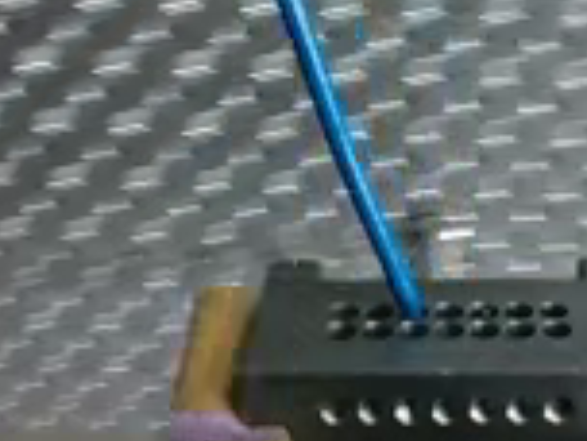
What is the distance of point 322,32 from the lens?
0.284 metres

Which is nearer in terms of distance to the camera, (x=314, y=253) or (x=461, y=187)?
(x=461, y=187)

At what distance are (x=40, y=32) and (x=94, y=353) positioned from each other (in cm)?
11.8

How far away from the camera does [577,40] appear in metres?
0.277

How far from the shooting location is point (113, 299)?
13.97 inches

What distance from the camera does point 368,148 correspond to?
0.307 meters

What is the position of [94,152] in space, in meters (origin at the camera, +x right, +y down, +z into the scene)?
(-0.052, -0.018, 0.316)

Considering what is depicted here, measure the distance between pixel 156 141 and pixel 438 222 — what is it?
0.261ft

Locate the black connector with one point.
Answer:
[446, 338]

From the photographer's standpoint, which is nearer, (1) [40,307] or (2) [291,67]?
(2) [291,67]

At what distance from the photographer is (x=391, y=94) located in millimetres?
295

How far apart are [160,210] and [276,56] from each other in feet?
0.205

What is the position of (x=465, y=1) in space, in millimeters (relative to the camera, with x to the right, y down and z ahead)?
(41, -52, 273)

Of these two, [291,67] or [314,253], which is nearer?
[291,67]

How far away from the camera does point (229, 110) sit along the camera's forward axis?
0.302 m

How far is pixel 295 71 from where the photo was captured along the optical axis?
11.52 inches

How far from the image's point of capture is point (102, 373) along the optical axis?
0.378 meters
